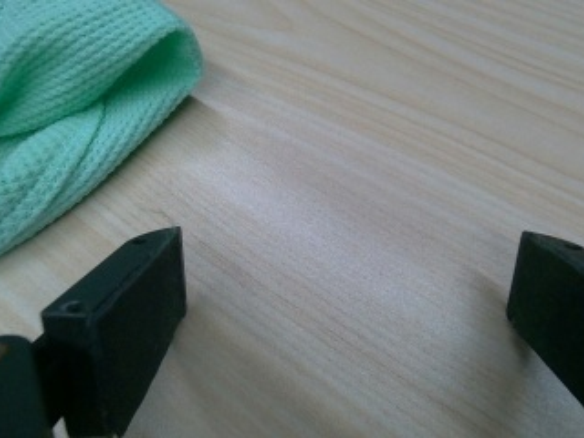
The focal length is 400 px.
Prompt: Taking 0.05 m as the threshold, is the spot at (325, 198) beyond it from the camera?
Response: Yes.

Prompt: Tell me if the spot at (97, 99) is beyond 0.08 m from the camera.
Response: Yes.

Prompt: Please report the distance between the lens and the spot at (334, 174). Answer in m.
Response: 0.122

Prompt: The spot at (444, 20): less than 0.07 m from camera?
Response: No.

